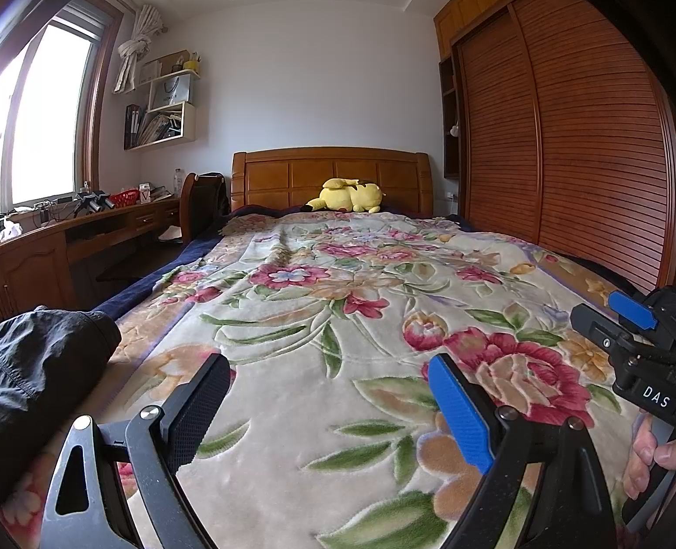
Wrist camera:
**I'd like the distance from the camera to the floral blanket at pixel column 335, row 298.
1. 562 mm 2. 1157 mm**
1

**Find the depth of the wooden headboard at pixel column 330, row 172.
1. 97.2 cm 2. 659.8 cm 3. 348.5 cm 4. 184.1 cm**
4

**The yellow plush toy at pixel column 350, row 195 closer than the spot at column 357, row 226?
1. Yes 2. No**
2

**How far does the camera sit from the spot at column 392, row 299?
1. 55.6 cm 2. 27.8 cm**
1

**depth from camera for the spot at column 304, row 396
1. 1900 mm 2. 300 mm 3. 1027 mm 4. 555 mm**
2

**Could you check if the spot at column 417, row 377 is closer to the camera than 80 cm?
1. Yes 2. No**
1

